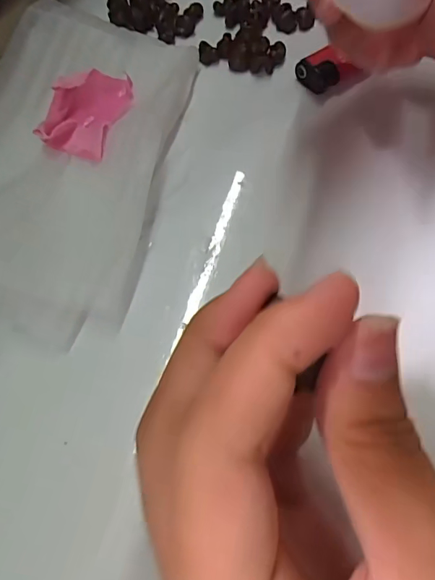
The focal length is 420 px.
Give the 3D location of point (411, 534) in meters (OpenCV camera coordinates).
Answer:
(0.034, 0.043, 0.073)

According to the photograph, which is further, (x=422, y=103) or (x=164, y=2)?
(x=164, y=2)

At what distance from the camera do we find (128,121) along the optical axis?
179mm

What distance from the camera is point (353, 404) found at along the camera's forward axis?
0.085 m

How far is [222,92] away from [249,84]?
1.4cm

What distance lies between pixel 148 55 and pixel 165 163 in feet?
0.201

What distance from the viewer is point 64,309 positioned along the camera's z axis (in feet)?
0.474

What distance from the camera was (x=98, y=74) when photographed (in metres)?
0.186

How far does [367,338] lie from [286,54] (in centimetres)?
18.0

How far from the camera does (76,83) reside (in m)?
0.183

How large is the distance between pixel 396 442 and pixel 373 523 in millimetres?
15

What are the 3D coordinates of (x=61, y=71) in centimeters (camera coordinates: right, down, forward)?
(-6.9, -9.7, 18.5)

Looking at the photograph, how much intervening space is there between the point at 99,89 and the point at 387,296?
15.4cm

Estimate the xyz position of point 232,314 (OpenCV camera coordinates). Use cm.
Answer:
(0.4, 0.6, 9.9)

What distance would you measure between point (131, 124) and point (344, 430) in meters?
0.151

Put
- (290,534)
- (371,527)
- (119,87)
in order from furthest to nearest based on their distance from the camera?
1. (119,87)
2. (290,534)
3. (371,527)

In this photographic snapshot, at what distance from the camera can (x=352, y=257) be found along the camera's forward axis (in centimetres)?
17.3

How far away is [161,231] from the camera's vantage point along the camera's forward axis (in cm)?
16.9

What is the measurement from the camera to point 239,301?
100 millimetres

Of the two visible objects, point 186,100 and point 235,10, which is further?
point 235,10

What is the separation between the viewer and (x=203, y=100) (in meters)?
0.207

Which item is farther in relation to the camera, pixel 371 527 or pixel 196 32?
pixel 196 32

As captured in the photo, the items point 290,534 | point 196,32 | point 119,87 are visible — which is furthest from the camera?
point 196,32
